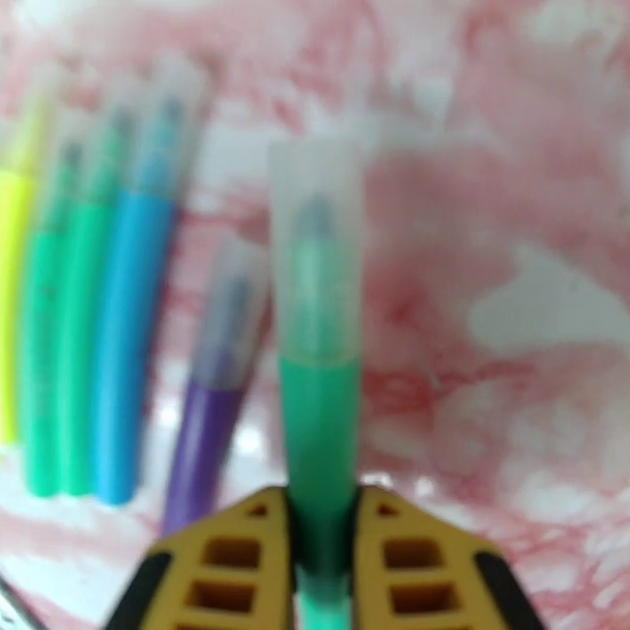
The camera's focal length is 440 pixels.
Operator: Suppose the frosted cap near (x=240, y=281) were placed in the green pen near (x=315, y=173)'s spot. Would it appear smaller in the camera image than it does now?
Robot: no
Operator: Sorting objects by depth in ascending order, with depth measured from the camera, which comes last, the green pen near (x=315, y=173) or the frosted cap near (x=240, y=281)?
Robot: the frosted cap
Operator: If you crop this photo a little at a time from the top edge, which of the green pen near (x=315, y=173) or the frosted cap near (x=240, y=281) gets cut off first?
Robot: the green pen
